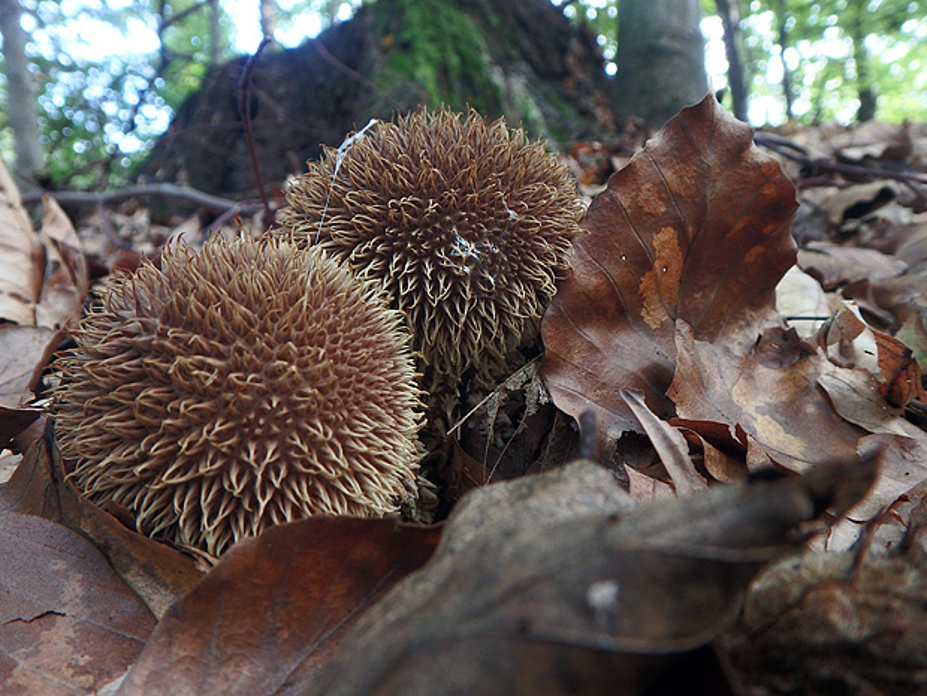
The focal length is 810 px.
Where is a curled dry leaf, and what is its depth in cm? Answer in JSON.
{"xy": [667, 264], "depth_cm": 12.2}
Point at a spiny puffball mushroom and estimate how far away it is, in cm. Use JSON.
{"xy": [239, 394], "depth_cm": 9.2}
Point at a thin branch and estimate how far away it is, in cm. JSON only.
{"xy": [145, 190], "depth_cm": 24.2}
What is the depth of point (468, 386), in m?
0.123
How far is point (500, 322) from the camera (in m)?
0.117
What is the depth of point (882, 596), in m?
0.071
